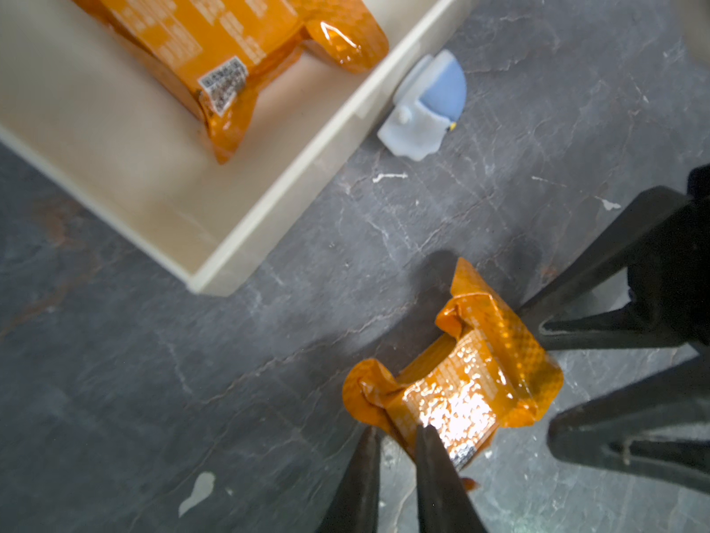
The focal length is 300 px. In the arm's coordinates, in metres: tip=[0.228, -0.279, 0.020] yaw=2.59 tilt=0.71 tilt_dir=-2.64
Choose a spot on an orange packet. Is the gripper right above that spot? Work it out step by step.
Orange packet: at (453, 411)
Going straight down, the gripper lands at: (397, 438)
Gap right in the image ≈ 0.017 m
Gap up in the image ≈ 0.006 m
Image right, in the arm's axes = (cos(yaw), sin(yaw)) = (cos(2.59), sin(2.59)) = (-0.852, 0.524)
Image up, in the arm's axes = (-sin(yaw), cos(yaw)) = (-0.524, -0.852)
Move = gap right · image right + gap up · image up = 0.017 · (-0.852, 0.524) + 0.006 · (-0.524, -0.852) = (-0.018, 0.004) m
New position = tip + move = (0.228, -0.279) + (-0.018, 0.004) = (0.210, -0.275) m
Length of the move = √((-0.018)² + 0.004²) = 0.018 m
Lined up (within 0.02 m)? 0.018 < 0.02, so yes
